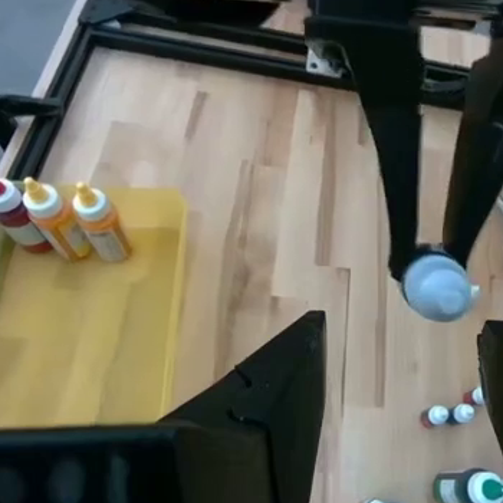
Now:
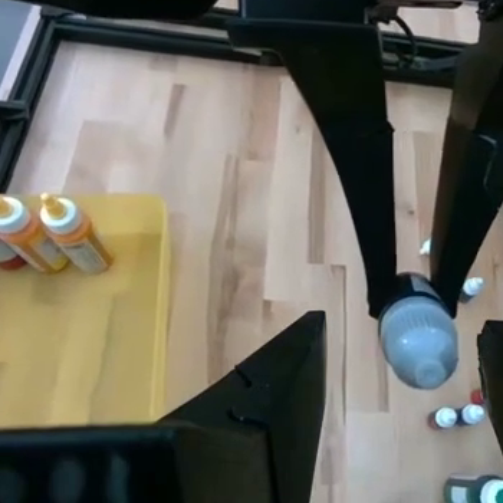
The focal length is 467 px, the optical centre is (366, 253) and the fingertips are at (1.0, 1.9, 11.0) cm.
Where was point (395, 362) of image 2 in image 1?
[418, 303]
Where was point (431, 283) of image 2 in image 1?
[446, 249]
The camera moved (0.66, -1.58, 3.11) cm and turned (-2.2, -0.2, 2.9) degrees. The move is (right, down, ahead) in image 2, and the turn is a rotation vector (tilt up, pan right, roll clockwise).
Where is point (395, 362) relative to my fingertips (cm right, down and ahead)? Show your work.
In image 1: (418, 303)
Lens distortion: small
Corrected for the turn = (418, 303) rotated by (2.2, 0.2, -2.9) degrees = (421, 282)
Disparity in y = 282 − 362 = -80 px
Pixels from centre = 282 − 253 = 29 px
Depth = (focal length × move down − pixels from centre × move ahead) ÷ disparity = (467 × (-1.58) − 29 × 3.11) ÷ (-80) = (-737.86 − 90.19) ÷ (-80) = -828.05 ÷ (-80) = 10.4 cm
Right of the camera = (x − centre x) × depth ÷ focal length = (395 − 366) × 10.4 ÷ 467 = 0.6 cm
Down from the camera = (y − centre y) × depth ÷ focal length = (362 − 253) × 10.4 ÷ 467 = 2.4 cm
From the fingertips = (right, down, depth) − fingertips = (0.6, 2.4, 10.4) − (1.0, 1.9, 11.0) = (-0.4, 0.5, -0.6) cm
Would the fingertips close on that exact spot? yes
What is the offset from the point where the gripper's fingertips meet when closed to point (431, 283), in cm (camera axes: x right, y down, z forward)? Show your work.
In image 1: (446, 249)
Lens distortion: small
Corrected for the turn = (446, 249) rotated by (2.2, 0.2, -2.9) degrees = (447, 227)
Disparity in y = 227 − 283 = -56 px
Pixels from centre = 227 − 253 = -26 px
Depth = (focal length × move down − pixels from centre × move ahead) ÷ disparity = (467 × (-1.58) − (-26) × 3.11) ÷ (-56) = (-737.86 − (-80.86)) ÷ (-56) = -657 ÷ (-56) = 11.7 cm
Right of the camera = (x − centre x) × depth ÷ focal length = (431 − 366) × 11.7 ÷ 467 = 1.6 cm
Down from the camera = (y − centre y) × depth ÷ focal length = (283 − 253) × 11.7 ÷ 467 = 0.8 cm
From the fingertips = (right, down, depth) − fingertips = (1.6, 0.8, 11.7) − (1.0, 1.9, 11.0) = (0.6, -1.1, 0.7) cm
Would the fingertips close on that exact spot? maybe
